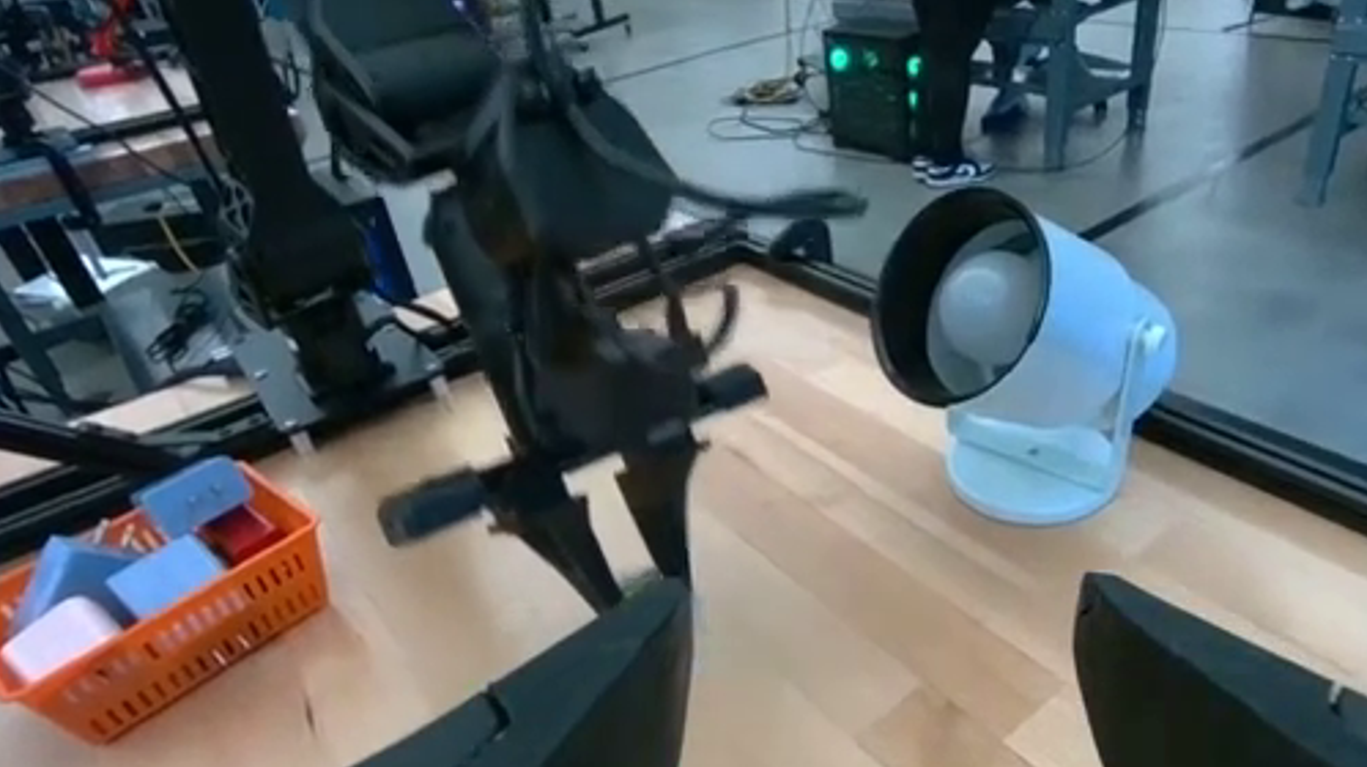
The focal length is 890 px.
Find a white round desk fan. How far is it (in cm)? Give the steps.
Position in the image: (1023, 335)
Edges: (879, 287), (1130, 433)
Size in pixels = sqrt((1130 - 879)^2 + (433 - 287)^2) = 290 px
Actual size ≈ 15.8 cm
Distance from the camera = focal length * actual size / size in pixels = 890 * 15.8 / 290 = 48.5 cm
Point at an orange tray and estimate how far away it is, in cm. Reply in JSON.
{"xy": [105, 694], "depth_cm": 43.1}
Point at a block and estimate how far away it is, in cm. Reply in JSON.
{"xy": [206, 488], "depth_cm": 49.9}
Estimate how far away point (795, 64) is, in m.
4.928
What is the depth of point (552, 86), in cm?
32.3
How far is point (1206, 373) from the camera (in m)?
2.200
